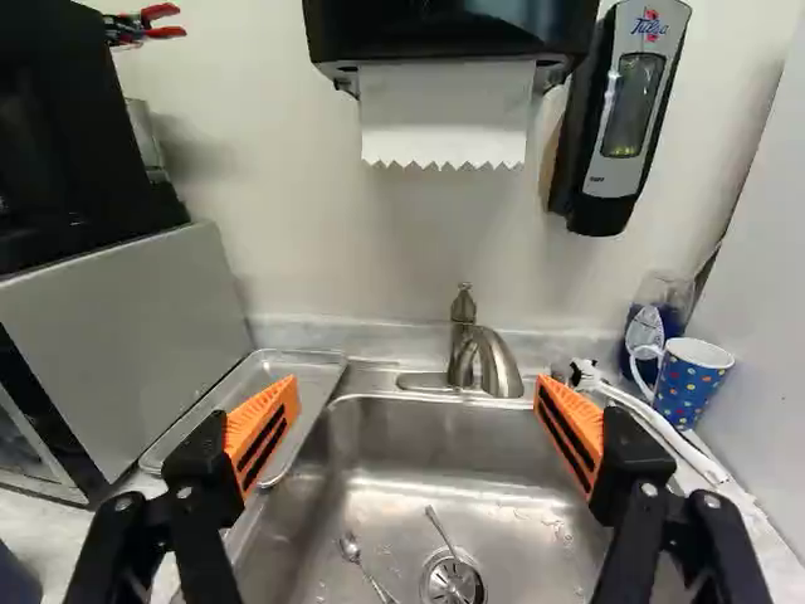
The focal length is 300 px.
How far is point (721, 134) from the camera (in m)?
0.454
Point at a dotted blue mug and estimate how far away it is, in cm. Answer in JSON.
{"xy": [694, 365], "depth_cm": 44.6}
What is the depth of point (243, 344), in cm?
66.3
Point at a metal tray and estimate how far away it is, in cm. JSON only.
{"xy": [317, 370], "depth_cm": 67.5}
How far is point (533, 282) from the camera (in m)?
0.622
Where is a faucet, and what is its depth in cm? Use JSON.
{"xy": [496, 364], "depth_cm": 36.8}
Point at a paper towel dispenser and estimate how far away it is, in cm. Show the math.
Location: (350, 32)
Opposite edges: (310, 49), (588, 49)
Apparent size = 588 − 310 = 278 px
Actual size ≈ 28.5 cm
Distance = focal length × actual size / apparent size = 300 × 28.5 / 278 = 30.8 cm
